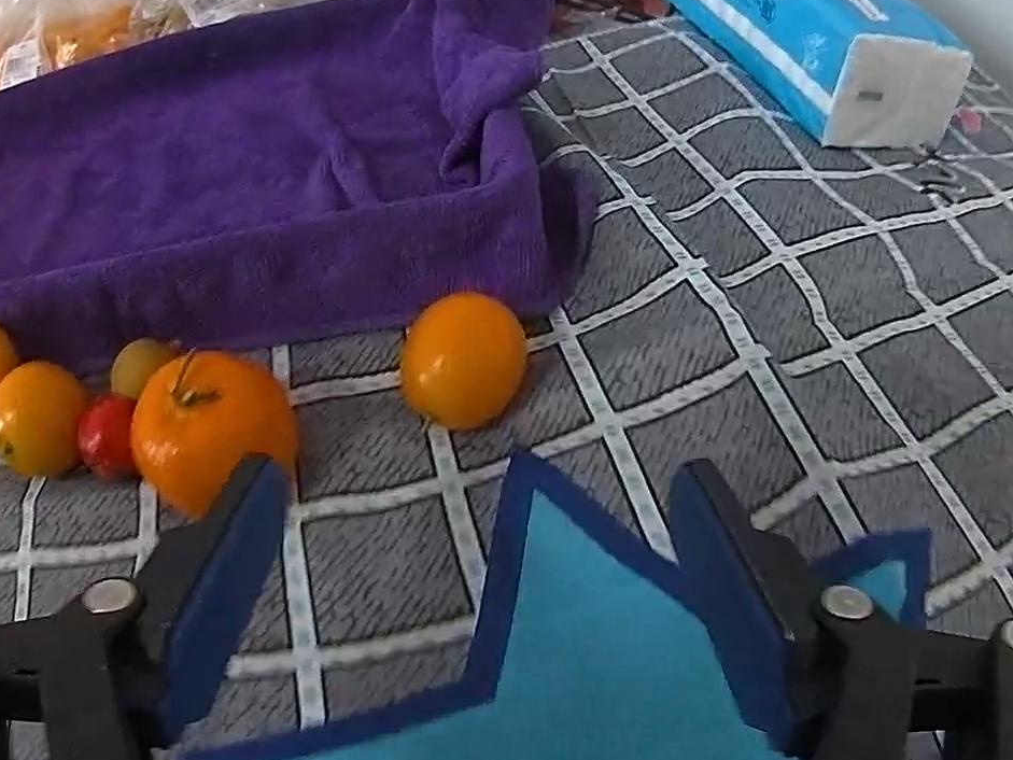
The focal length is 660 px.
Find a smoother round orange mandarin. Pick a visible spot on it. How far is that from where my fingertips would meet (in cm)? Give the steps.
Where the fingertips would meet: at (481, 478), depth ≈ 12.9 cm
Smoother round orange mandarin: at (465, 346), depth ≈ 16.3 cm
Forward = object depth - fingertip depth = 16.3 - 12.9 = 3.4 cm
Right of the fingertips ≈ -0.4 cm
Down from the fingertips ≈ -2.4 cm
Straight-line distance = √(forward² + right² + down²) = √(3.4² + (-0.4)² + (-2.4)²) = 4.2 cm
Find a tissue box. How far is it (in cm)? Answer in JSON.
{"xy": [836, 45], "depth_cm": 21.6}
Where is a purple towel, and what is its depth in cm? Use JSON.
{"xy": [310, 171], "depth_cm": 25.7}
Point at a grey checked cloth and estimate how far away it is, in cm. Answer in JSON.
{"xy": [950, 341], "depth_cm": 16.9}
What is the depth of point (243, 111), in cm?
30.5
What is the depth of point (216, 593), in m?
0.078
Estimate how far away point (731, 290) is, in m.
0.193
